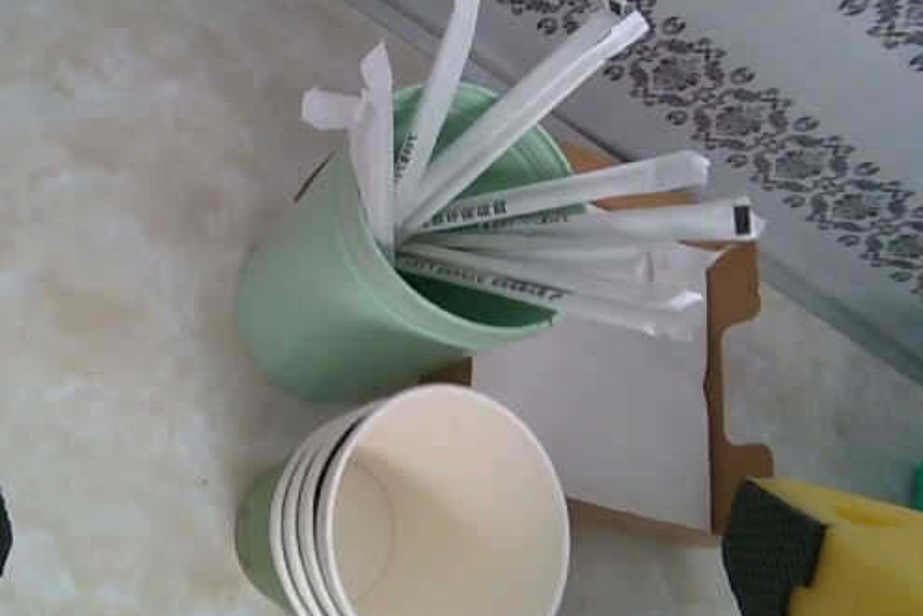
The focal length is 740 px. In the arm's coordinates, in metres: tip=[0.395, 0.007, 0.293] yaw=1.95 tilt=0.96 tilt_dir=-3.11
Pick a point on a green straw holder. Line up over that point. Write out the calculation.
Green straw holder: pixel (336, 297)
Spot straight below the gripper: (86, 550)
Error right in the image ≈ 0.064 m
Error up in the image ≈ 0.091 m
Image right, in the arm's axes = (cos(yaw), sin(yaw)) = (cos(1.95), sin(1.95)) = (-0.370, 0.929)
Image up, in the arm's axes = (-sin(yaw), cos(yaw)) = (-0.929, -0.370)
Move = error right × image right + error up × image up = 0.064 × (-0.370, 0.929) + 0.091 × (-0.929, -0.370) = (-0.108, 0.026) m
Goal = tip + move = (0.395, 0.007) + (-0.108, 0.026) = (0.287, 0.033) m
Length of the move = √((-0.108)² + 0.026²) = 0.111 m
Lined up before the move (within 0.02 m)? 0.111 ≥ 0.02, so no
